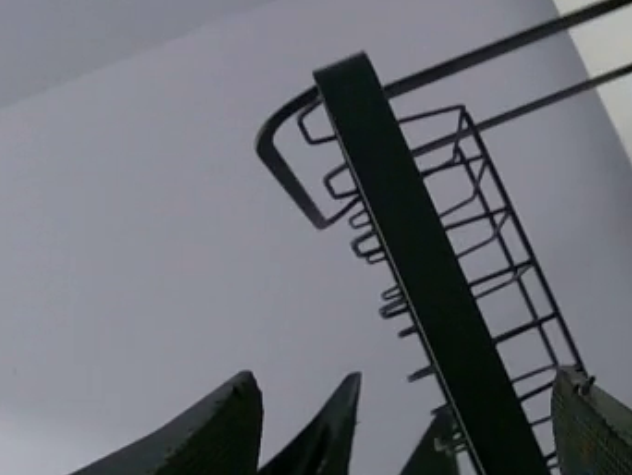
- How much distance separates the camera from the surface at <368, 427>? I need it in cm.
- about 75.3 centimetres
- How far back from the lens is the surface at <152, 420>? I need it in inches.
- about 30.6 inches
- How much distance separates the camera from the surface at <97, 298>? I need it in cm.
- about 80.6 centimetres
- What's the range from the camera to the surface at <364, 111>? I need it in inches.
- about 8.5 inches
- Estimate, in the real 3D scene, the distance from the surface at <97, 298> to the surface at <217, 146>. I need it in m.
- about 0.206 metres
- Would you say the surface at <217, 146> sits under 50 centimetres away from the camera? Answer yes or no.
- no
